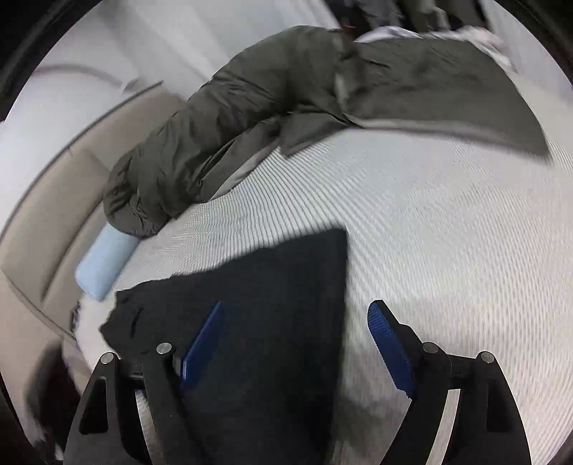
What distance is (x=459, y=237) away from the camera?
19.7 cm

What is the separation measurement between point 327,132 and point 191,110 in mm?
412

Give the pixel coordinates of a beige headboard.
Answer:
[47, 200]

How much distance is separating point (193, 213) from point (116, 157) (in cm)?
108.7

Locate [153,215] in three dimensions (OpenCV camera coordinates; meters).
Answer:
(-0.482, -0.096, 0.646)

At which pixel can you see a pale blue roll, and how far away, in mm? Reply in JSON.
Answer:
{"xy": [104, 264], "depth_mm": 626}

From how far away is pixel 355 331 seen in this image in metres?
0.195

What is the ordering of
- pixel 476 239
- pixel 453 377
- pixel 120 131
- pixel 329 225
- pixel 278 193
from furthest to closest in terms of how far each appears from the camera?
pixel 120 131, pixel 278 193, pixel 329 225, pixel 476 239, pixel 453 377

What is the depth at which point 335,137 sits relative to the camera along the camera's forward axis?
0.478 m

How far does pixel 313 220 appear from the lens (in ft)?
1.093

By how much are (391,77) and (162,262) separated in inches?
31.14

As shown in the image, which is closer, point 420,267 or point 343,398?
point 343,398

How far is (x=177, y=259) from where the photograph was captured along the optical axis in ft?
1.565

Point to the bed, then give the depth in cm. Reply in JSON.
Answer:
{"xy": [447, 222], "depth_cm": 21.6}

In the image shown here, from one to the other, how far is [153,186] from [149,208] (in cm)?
9.6

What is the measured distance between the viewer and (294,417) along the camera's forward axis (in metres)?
0.148

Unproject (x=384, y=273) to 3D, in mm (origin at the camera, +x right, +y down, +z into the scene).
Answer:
(97, 32, 220)

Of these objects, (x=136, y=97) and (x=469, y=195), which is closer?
(x=469, y=195)

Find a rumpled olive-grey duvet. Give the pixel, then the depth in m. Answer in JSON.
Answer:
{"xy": [286, 107], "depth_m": 0.553}

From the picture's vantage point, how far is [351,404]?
15.1 cm

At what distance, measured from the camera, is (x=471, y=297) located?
15.6cm
